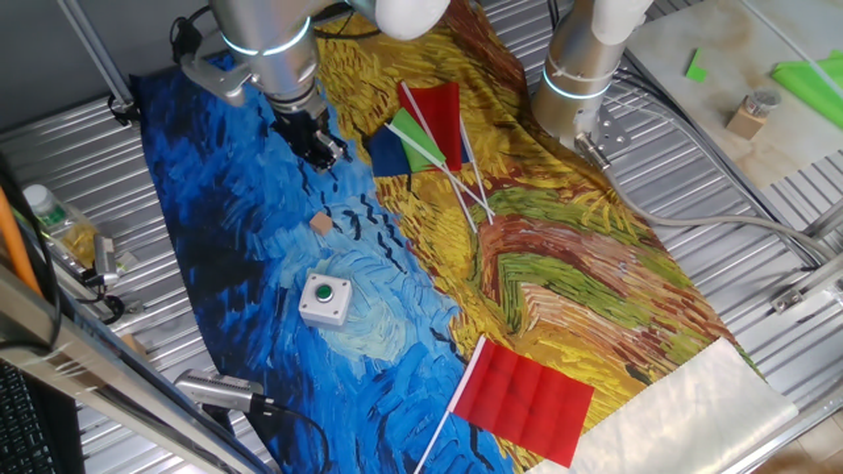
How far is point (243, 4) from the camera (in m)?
0.599
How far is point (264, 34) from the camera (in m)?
0.639
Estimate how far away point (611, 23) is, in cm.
92.4
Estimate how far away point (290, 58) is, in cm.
68.4
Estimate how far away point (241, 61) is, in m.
0.690
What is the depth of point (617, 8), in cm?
89.4
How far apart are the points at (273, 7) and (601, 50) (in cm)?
58.1
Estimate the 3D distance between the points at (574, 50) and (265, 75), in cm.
54.3
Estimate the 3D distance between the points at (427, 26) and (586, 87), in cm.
51.3
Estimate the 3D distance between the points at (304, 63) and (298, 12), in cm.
7.0
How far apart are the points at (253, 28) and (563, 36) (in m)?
0.572
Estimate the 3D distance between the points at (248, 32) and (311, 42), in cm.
9.0
